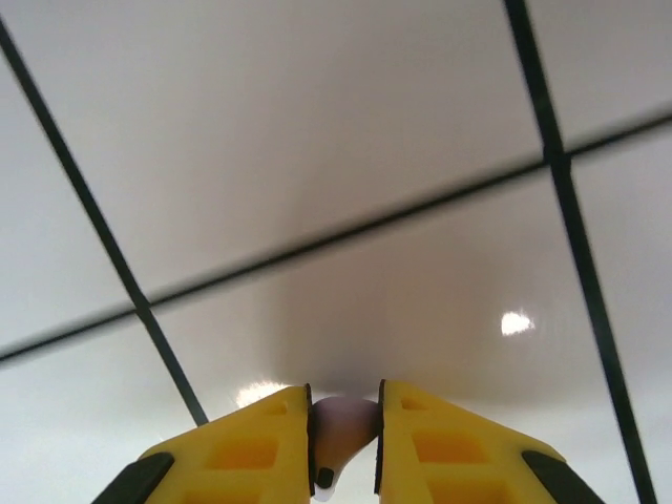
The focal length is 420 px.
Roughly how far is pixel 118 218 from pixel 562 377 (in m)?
0.109

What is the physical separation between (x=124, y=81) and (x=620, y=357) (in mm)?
124

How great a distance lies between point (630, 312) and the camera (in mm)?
88

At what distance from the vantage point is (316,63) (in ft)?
0.271

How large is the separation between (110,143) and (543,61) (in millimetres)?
92

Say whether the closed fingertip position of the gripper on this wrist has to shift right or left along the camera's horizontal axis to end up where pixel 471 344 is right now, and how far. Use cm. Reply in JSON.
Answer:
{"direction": "right", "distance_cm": 2.9}

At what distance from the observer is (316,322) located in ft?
0.320

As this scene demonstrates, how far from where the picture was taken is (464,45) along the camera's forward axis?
3.09 inches

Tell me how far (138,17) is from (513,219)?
88 mm

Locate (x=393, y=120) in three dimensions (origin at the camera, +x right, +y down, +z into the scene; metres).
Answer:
(0.012, -0.028, 0.084)

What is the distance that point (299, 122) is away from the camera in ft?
0.282

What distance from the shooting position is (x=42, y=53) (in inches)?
3.50

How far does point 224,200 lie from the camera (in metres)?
0.092

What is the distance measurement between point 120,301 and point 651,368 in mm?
125

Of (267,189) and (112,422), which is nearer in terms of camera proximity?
(267,189)

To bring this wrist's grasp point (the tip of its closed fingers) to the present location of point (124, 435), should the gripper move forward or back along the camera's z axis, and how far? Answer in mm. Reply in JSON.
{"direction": "forward", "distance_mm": 21}

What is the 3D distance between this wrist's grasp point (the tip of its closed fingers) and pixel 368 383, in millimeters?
10

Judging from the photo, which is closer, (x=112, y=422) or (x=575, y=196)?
(x=575, y=196)

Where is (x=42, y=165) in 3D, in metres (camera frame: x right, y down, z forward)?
(-0.068, -0.021, 0.096)

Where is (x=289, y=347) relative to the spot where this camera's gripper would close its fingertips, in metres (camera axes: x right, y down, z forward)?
(-0.013, -0.013, 0.007)

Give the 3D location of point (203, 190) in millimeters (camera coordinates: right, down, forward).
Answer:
(-30, -15, 93)

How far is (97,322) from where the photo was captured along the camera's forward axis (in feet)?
0.345

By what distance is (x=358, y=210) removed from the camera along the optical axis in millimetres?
89

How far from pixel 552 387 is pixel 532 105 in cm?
6.2

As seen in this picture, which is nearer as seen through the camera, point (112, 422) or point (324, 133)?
point (324, 133)
